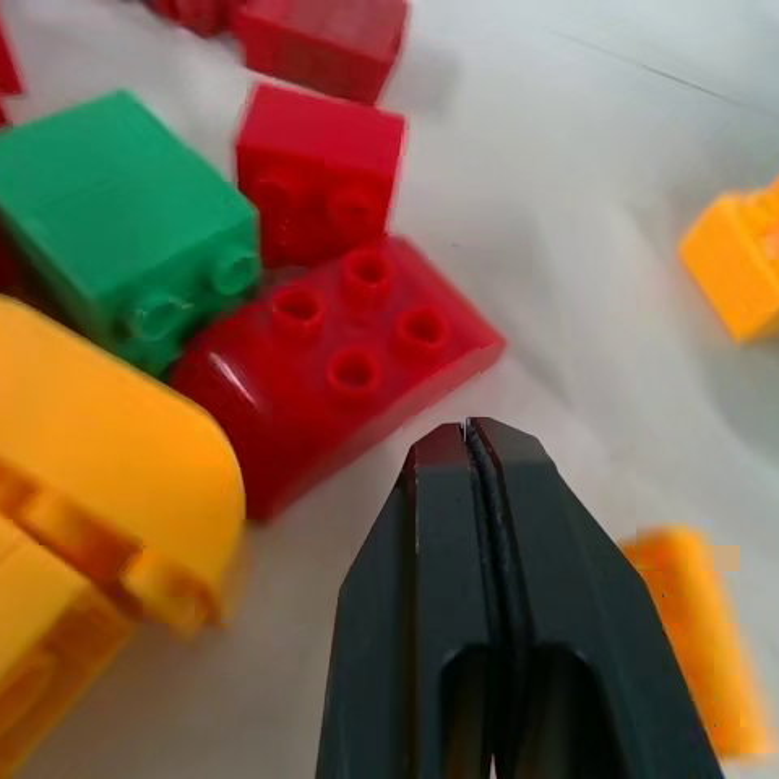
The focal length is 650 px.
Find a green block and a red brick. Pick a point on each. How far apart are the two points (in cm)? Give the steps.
Green block: pixel (112, 203), depth ≈ 10.1 cm
Red brick: pixel (333, 365), depth ≈ 10.7 cm
Difference in the image plane ≈ 4.3 cm
Depth difference = 10.7 − 10.1 = 0.6 cm
Straight-line distance = √(difference in the image plane² + depth difference²) = √(4.3² + 0.6²) = 4.3 cm
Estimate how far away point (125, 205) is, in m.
0.102
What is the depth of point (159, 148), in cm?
10.9
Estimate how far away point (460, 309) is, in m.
0.121
